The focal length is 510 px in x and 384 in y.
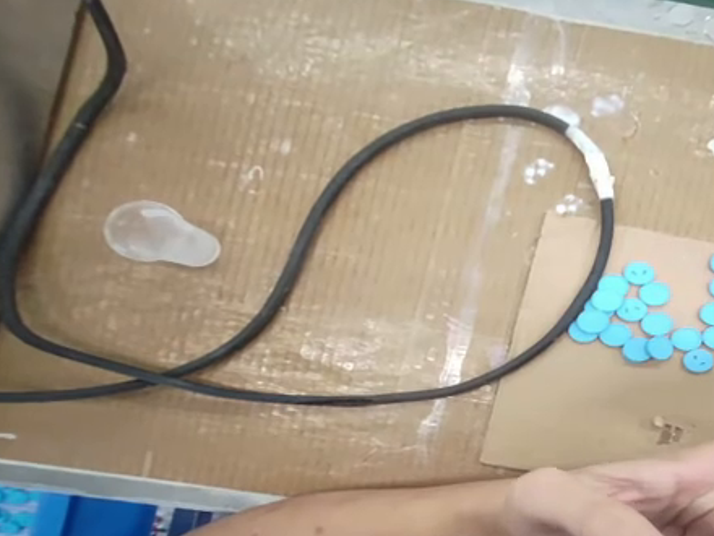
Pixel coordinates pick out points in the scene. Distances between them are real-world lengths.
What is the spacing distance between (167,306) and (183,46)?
0.19 metres

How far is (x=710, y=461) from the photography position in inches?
4.74

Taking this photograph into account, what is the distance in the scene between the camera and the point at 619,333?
25.6cm

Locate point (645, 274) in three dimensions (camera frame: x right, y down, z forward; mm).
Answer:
(150, -5, 263)

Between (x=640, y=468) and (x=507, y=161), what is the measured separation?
0.25 metres

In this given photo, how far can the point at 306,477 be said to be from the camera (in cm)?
30.2

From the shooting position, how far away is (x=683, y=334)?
0.24 metres

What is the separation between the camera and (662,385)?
0.782 ft

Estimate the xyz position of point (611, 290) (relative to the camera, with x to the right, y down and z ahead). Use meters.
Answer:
(0.131, 0.008, 0.266)

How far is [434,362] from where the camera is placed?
0.973 feet

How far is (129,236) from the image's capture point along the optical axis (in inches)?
13.57

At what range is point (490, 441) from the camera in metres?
0.27

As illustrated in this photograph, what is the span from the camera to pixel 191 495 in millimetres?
328

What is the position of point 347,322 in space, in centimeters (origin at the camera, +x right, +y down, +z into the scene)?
(-0.7, 3.9, 32.2)

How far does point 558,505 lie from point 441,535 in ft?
0.32

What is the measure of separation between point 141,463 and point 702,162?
0.40 meters
